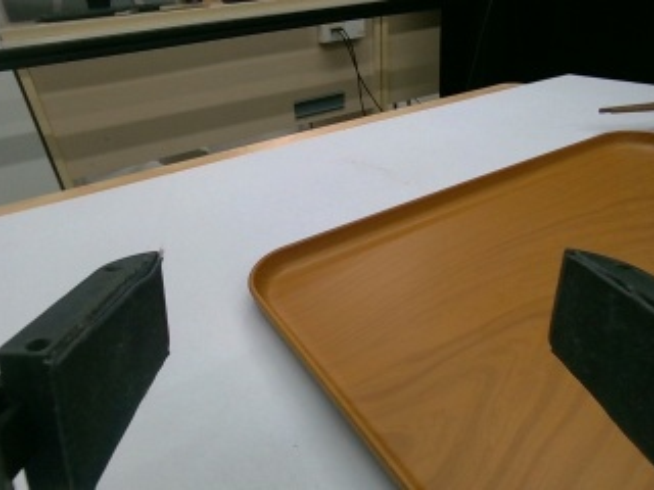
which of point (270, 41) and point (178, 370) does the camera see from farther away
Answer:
point (270, 41)
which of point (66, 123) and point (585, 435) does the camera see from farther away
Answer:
point (66, 123)
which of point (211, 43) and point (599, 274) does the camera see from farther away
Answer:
point (211, 43)
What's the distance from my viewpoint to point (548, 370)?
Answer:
roughly 184 mm
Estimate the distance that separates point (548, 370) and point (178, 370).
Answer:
roughly 160 mm
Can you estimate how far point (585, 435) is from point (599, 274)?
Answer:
roughly 106 mm
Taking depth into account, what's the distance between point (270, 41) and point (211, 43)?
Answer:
roughly 193 mm
